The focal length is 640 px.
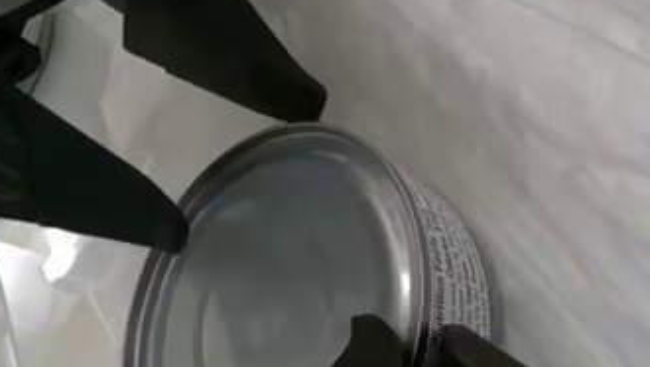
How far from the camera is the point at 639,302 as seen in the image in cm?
11.0

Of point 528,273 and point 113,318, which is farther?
point 113,318

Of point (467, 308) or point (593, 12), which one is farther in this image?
point (593, 12)

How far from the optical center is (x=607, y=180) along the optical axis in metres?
0.122

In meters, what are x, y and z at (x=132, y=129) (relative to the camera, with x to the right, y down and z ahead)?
(-0.072, -0.020, 0.246)

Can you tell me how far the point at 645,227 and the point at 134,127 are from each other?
18.8 cm

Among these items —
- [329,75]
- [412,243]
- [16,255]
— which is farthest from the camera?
[16,255]

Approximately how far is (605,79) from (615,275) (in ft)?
0.135

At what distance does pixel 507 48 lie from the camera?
14.8 centimetres

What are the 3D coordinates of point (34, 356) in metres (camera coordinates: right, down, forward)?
(-0.109, 0.065, 0.240)

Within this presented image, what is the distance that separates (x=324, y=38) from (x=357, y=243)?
9.0 cm

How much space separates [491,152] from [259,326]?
0.063 meters

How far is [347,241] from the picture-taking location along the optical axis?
12.1 centimetres

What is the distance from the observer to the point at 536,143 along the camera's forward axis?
0.135 metres

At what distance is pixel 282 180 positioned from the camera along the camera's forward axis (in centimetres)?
13.8

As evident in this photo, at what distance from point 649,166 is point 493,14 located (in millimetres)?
56

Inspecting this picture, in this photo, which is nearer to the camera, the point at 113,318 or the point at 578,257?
the point at 578,257

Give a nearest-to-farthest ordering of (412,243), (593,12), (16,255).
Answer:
1. (412,243)
2. (593,12)
3. (16,255)

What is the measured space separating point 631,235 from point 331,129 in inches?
2.44

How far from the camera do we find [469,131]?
147mm

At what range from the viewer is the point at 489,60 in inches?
5.91

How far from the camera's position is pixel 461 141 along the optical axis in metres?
0.147

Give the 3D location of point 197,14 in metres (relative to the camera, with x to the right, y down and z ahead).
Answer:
(-0.034, -0.045, 0.177)
